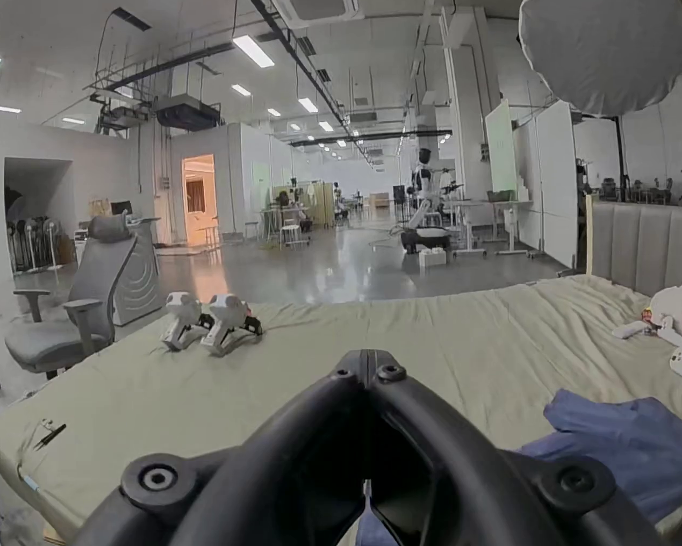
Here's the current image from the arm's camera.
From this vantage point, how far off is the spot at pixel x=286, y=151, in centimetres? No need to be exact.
It's roughly 759 cm from the lens.
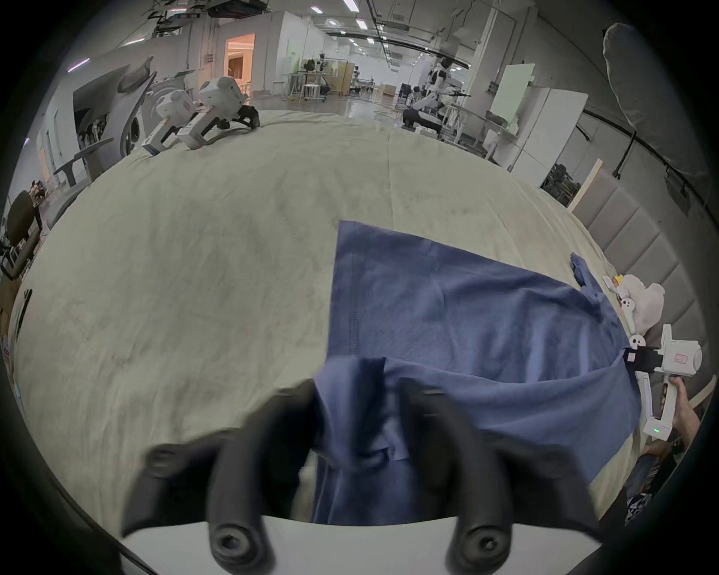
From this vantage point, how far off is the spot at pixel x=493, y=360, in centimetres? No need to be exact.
It's roughly 15 cm from the lens.
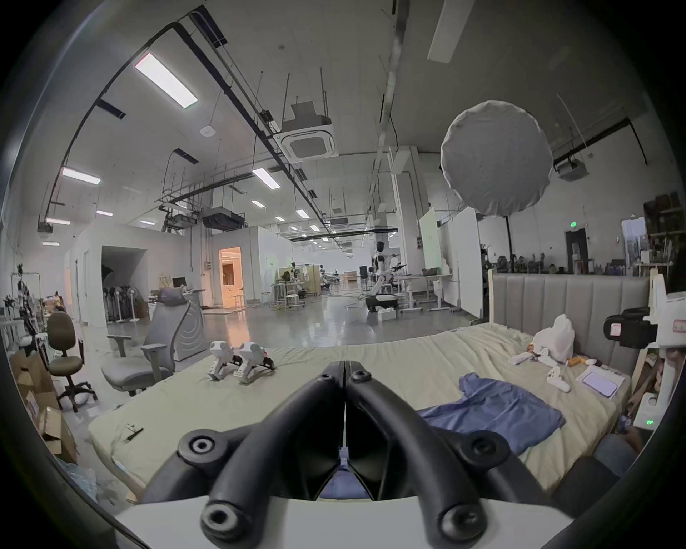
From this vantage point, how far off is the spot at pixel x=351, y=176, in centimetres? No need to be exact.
It's roughly 742 cm from the lens.
